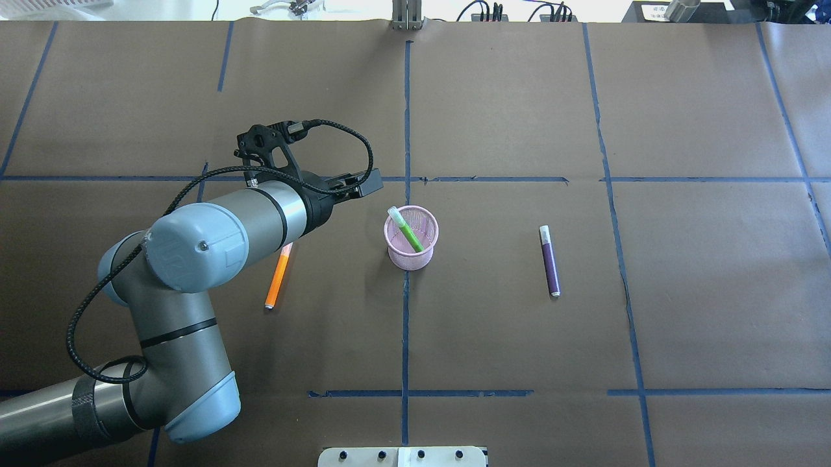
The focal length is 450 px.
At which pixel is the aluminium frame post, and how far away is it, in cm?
(406, 14), 99.2 cm
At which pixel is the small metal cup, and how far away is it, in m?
(680, 11), 1.074 m
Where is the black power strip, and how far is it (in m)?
(484, 15), 1.135 m
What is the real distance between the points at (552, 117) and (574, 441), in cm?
61.7
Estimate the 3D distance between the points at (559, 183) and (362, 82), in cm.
46.7
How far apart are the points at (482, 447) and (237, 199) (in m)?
0.547
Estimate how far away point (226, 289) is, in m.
0.819
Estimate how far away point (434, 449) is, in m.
0.711
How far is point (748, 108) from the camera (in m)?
0.969
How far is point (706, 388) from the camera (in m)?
0.765
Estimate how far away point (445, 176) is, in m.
0.901
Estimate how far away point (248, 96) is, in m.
0.965
